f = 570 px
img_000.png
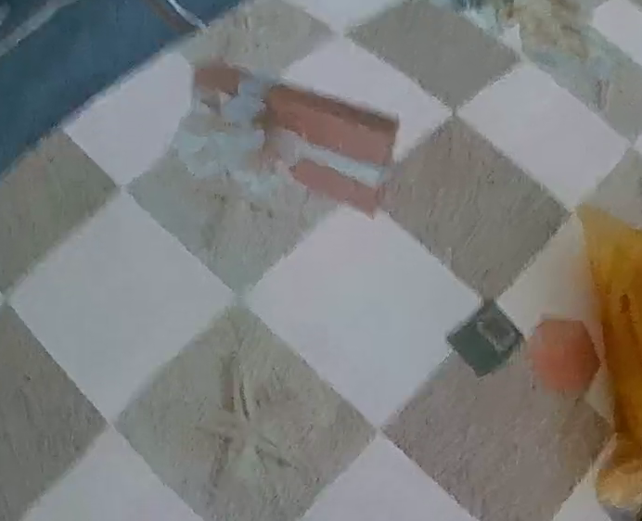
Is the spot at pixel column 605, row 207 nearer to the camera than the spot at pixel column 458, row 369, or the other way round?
The spot at pixel column 458, row 369 is closest.
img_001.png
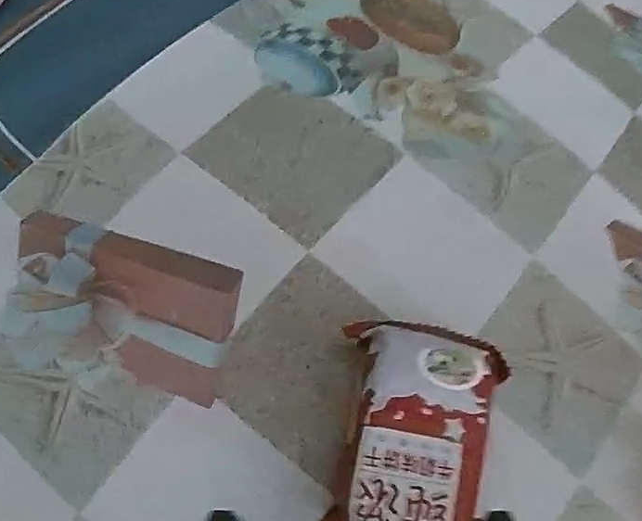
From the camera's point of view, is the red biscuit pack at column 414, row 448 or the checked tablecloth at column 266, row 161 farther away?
The checked tablecloth, by depth.
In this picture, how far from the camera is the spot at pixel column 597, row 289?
Depth: 0.218 metres.
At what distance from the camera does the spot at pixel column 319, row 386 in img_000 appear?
Roughly 0.186 metres from the viewpoint.
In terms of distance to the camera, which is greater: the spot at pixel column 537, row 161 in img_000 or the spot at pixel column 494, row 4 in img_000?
Looks like the spot at pixel column 494, row 4 in img_000.
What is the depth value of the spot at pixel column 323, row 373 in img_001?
0.192 metres from the camera.
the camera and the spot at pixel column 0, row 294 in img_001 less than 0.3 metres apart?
yes
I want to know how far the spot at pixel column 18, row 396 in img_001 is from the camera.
Looks like 0.177 metres.
